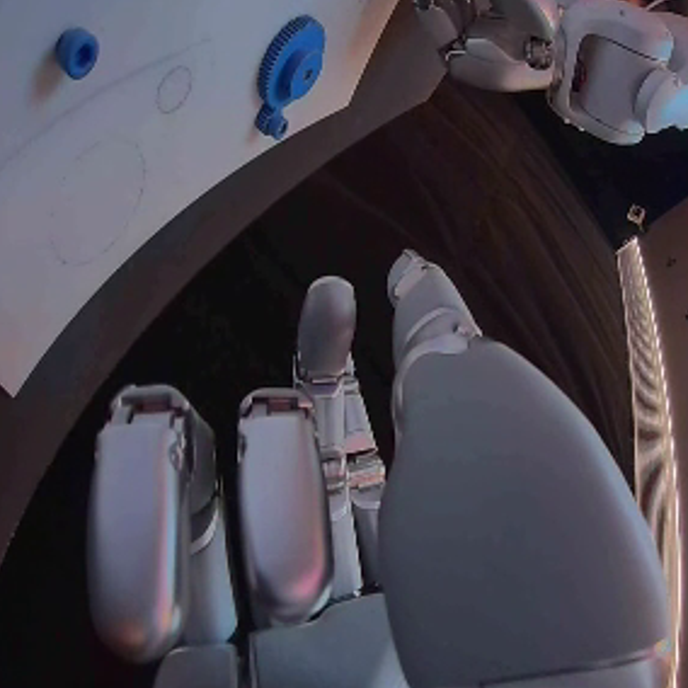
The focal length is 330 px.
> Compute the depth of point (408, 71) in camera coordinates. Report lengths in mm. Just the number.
463
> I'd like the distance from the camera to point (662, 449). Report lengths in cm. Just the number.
99.9
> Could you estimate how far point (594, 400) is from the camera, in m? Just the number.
1.016
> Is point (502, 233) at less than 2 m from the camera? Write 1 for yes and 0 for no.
1
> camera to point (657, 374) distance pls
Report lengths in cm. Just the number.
126.5
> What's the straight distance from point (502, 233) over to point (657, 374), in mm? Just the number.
1245
